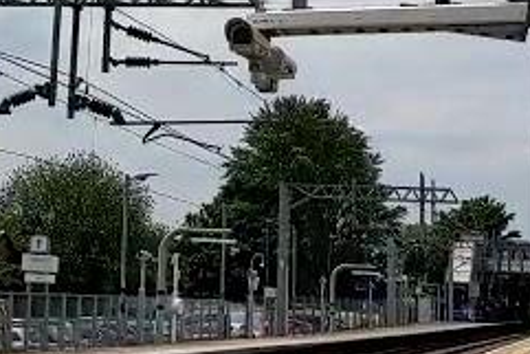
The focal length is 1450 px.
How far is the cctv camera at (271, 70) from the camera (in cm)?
863.3
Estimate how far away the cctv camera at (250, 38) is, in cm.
701.6
